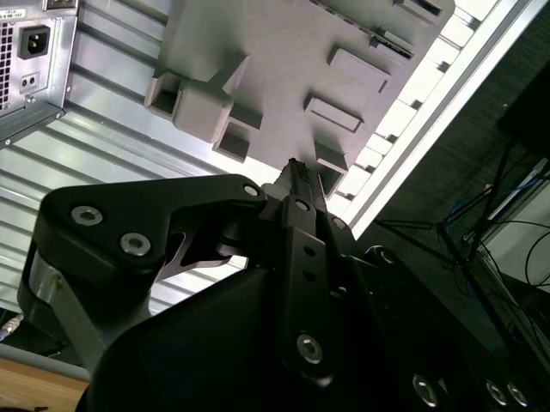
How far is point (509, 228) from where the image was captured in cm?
122.2

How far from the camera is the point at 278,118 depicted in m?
0.337

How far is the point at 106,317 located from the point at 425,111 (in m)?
0.344

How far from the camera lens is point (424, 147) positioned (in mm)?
352

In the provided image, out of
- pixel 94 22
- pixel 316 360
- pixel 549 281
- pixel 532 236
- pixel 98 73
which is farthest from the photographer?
pixel 549 281

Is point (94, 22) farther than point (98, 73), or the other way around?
point (98, 73)

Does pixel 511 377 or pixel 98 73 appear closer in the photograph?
pixel 511 377

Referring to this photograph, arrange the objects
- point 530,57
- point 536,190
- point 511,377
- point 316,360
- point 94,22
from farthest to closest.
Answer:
1. point 536,190
2. point 530,57
3. point 94,22
4. point 511,377
5. point 316,360

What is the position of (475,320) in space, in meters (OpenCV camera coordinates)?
(0.997, 0.577, 1.665)

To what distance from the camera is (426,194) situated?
1.305 m

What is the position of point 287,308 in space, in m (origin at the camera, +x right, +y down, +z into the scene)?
(0.003, 0.022, 0.071)

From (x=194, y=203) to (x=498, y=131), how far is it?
4.452 feet

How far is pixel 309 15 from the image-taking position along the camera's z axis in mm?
288

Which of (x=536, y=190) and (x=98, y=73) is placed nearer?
(x=98, y=73)

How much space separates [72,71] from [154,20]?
99mm

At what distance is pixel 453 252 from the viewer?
111.6cm

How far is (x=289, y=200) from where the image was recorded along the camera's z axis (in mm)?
120

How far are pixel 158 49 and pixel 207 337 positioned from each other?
0.316 meters

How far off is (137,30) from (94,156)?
0.146 metres

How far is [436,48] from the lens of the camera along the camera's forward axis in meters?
0.304

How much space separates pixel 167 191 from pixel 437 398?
79 millimetres

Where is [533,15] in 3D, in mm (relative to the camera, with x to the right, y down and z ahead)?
(219, -160, 286)

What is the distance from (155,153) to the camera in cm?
37.0
